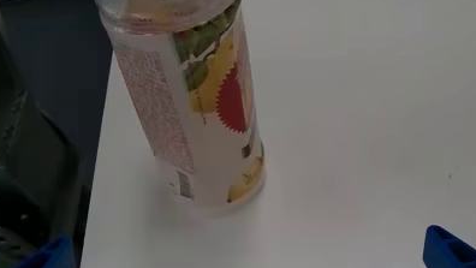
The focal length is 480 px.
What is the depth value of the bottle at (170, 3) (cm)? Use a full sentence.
In camera coordinates, the bottle at (170, 3) has a depth of 19 centimetres.
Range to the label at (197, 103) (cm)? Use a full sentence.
From where the picture was taken, the label at (197, 103) is about 23 centimetres away.
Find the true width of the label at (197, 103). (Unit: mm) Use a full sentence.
In reality, the label at (197, 103) is 62 millimetres wide.
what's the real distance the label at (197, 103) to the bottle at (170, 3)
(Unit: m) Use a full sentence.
In the real scene, the label at (197, 103) and the bottle at (170, 3) are separated by 0.06 metres, point to point.
